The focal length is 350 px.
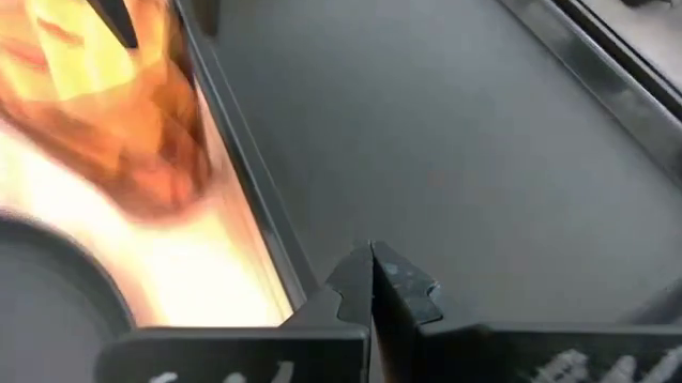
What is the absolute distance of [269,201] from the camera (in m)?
0.25

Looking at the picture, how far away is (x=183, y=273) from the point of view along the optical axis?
8.77 inches

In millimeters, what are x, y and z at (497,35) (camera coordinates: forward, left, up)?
(369, -167, 166)

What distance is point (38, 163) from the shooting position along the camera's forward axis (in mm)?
249

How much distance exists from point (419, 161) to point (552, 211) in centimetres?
11.3

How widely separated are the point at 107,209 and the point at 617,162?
41.4 cm

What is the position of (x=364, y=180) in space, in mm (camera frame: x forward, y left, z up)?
(269, -18, 9)

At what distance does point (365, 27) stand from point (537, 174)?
218 millimetres

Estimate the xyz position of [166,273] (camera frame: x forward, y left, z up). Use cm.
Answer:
(22.2, 11.3, -5.3)

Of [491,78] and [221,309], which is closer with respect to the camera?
[221,309]

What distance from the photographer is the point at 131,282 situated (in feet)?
0.71

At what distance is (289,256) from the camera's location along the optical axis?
0.757ft

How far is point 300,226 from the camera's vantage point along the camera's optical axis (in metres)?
0.25

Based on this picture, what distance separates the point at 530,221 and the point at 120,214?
301 millimetres

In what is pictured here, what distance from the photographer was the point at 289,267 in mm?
224

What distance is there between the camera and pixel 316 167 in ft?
0.89

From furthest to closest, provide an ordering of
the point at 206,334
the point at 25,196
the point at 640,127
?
1. the point at 640,127
2. the point at 25,196
3. the point at 206,334

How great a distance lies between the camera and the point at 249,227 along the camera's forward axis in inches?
9.54

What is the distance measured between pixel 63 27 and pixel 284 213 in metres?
0.15

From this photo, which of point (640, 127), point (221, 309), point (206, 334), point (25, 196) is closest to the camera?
point (206, 334)

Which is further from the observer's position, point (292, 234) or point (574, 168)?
point (574, 168)

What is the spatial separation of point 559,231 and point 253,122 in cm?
25.7

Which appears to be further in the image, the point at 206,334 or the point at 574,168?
the point at 574,168
